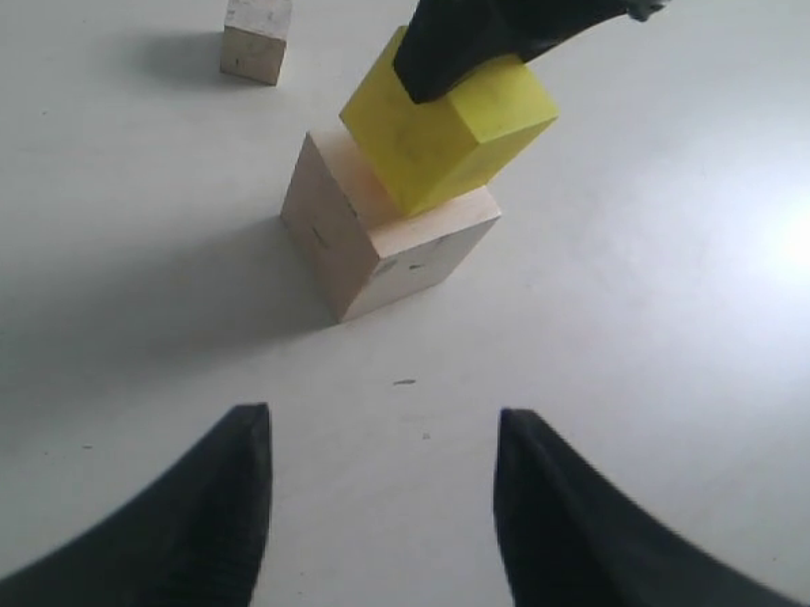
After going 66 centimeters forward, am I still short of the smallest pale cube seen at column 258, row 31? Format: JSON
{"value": false}

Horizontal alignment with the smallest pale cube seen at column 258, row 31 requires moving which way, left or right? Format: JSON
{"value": "left"}

